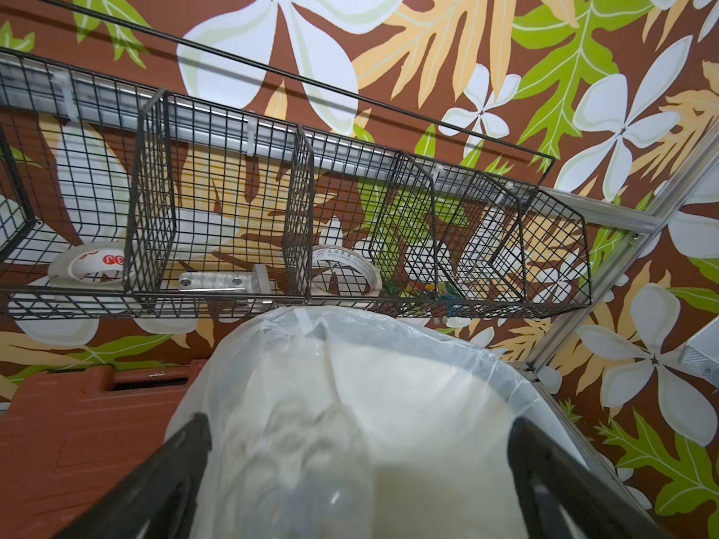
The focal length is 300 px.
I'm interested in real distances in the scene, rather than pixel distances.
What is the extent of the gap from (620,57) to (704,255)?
39.1cm

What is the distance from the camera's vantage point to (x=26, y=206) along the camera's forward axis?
27.8 centimetres

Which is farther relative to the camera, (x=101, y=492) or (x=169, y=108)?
(x=101, y=492)

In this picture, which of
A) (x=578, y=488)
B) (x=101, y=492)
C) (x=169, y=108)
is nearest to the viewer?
(x=578, y=488)

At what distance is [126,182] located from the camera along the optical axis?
295 millimetres

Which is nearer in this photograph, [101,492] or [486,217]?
[101,492]

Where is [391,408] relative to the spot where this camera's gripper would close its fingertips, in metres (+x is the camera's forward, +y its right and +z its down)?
(0.166, 0.029, 0.061)

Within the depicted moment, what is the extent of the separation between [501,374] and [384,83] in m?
0.287

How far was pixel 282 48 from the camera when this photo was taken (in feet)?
0.889

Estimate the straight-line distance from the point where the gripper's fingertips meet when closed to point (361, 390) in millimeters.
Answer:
168

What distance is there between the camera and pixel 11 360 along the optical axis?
366 mm

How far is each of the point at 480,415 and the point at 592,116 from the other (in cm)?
41.6

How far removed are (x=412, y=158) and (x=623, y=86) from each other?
1.071ft

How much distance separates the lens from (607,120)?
43.2cm

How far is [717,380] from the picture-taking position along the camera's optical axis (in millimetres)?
433

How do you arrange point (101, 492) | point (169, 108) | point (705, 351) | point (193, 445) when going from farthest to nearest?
point (705, 351) > point (101, 492) > point (169, 108) > point (193, 445)

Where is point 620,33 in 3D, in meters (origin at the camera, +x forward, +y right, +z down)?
(0.362, 0.313, -0.264)

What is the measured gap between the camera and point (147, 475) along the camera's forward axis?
2.84 inches

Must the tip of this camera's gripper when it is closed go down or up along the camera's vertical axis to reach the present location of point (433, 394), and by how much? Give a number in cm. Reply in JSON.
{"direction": "down", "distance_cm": 5.3}

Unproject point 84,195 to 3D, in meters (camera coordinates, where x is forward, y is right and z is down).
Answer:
(0.291, -0.266, -0.067)

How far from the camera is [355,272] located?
35.9 centimetres

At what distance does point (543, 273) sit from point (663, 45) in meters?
0.353

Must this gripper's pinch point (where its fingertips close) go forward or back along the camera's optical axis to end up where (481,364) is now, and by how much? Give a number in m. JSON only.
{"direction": "forward", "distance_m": 0.173}

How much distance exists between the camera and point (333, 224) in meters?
0.395

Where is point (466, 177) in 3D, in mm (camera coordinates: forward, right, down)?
(375, 132, -106)

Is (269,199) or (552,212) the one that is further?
(552,212)

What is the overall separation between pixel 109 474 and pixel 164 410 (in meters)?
0.074
